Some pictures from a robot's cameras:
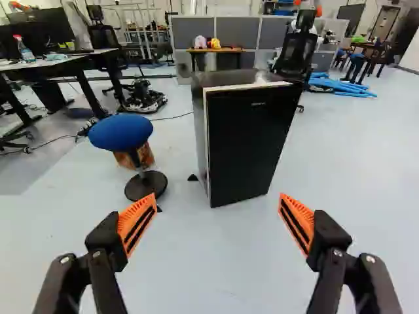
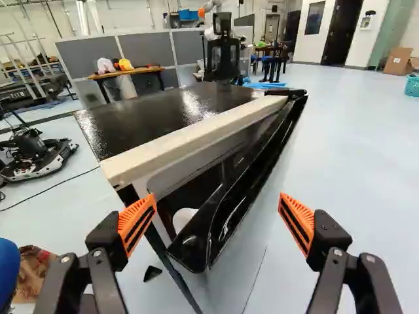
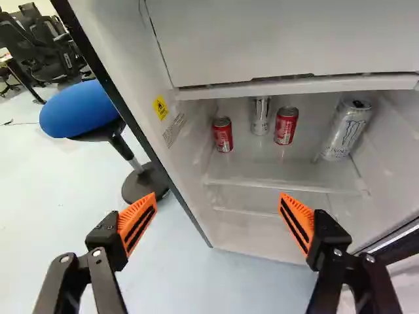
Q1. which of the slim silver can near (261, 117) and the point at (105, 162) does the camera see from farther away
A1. The point at (105, 162) is further away.

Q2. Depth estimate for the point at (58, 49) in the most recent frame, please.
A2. Approximately 143.1 cm.

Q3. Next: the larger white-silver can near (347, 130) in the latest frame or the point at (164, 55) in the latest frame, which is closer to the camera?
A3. The point at (164, 55) in the latest frame, I think.

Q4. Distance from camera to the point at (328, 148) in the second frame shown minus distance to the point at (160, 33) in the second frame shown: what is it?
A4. Close to -85.0 cm.

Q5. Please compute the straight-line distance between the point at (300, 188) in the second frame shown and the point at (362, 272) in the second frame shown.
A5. Roughly 118.6 cm in a straight line.

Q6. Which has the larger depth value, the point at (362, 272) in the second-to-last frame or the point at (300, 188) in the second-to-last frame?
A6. It would be the point at (300, 188) in the second-to-last frame.

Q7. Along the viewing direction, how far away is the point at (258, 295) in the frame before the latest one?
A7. It's 67.9 cm away.

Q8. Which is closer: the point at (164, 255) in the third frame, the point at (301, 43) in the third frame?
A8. That would be the point at (301, 43) in the third frame.

